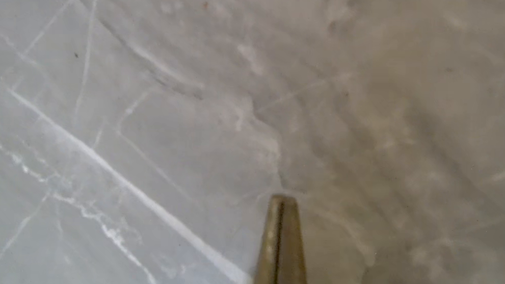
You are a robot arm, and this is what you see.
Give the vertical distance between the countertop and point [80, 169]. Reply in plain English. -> It's 0.0 centimeters up.
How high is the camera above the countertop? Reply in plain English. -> The camera is at 9.2 centimeters.
